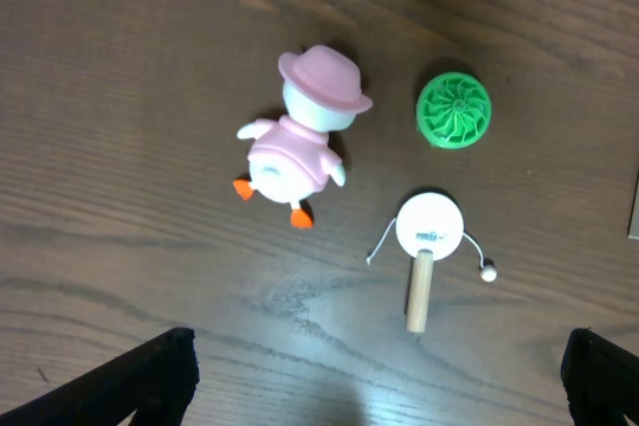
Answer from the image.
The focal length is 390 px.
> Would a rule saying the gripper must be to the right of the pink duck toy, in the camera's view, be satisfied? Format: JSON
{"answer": "yes"}
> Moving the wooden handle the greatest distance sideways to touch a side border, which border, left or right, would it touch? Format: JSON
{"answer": "left"}
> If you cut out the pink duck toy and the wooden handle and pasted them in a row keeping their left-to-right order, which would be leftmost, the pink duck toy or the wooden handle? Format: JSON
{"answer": "the pink duck toy"}
